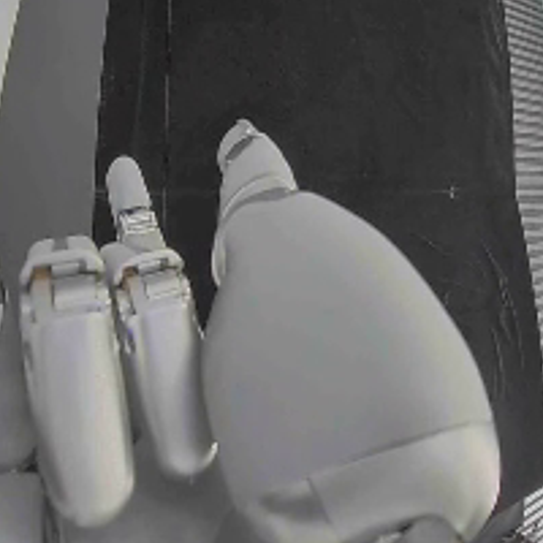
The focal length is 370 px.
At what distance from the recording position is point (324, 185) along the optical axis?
93.0 centimetres

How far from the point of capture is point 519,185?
3.734 ft

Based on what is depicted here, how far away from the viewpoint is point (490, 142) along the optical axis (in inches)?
42.52

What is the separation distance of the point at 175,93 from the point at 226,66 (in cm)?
14.2

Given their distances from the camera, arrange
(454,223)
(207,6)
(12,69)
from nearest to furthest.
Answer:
(12,69) < (207,6) < (454,223)

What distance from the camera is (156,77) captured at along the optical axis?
80.9 cm

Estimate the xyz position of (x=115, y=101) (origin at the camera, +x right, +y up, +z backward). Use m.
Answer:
(-0.379, 0.322, -0.791)

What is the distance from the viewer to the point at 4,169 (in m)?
0.23

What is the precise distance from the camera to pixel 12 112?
0.774 ft

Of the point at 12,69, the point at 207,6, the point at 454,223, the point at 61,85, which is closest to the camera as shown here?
the point at 12,69

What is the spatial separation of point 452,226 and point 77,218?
1.01 m

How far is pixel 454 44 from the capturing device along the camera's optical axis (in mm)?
1017

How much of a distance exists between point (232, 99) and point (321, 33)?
11.70 inches

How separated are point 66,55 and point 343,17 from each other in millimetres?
808

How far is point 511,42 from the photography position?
1150 millimetres

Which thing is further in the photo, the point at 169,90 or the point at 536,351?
the point at 536,351

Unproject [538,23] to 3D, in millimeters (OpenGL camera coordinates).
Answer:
(1209, 816, -1214)

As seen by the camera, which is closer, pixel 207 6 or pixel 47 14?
pixel 47 14

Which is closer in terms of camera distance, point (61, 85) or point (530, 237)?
point (61, 85)

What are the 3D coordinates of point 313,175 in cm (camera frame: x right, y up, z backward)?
(11.0, 19.7, -92.7)

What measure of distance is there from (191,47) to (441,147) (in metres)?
0.77

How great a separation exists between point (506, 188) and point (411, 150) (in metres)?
0.42

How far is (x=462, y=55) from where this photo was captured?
3.372ft
